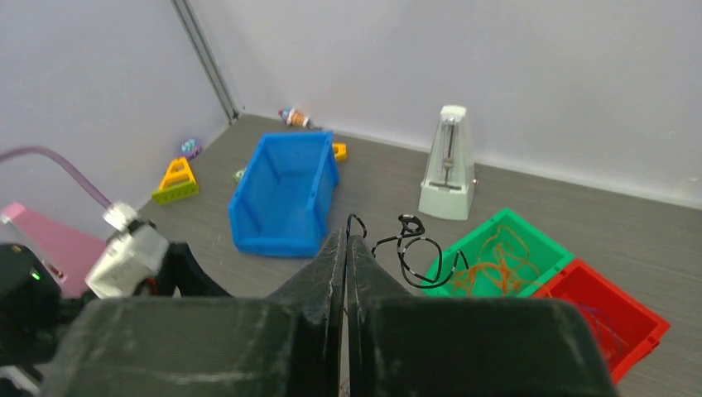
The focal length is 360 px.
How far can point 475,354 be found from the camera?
0.103 ft

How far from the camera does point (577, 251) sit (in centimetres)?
58.0

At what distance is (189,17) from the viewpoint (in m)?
0.851

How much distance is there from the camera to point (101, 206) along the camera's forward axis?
80.1 cm

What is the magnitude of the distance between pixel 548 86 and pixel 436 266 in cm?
36.4

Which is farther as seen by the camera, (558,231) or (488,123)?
(488,123)

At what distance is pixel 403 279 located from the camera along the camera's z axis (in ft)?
1.953

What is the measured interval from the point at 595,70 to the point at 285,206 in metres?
0.593

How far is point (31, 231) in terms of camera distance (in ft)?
1.865

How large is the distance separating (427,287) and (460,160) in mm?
213

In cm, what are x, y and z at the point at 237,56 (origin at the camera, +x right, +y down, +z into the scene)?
(-29.2, -36.1, 89.6)

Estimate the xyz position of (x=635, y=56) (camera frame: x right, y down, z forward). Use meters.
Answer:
(0.411, -0.209, 0.515)

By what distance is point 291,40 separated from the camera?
30.90 inches

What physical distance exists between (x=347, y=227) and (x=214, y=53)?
61.1cm

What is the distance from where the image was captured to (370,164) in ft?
2.612

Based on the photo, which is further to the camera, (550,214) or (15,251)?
(550,214)

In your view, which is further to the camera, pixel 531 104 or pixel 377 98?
pixel 377 98
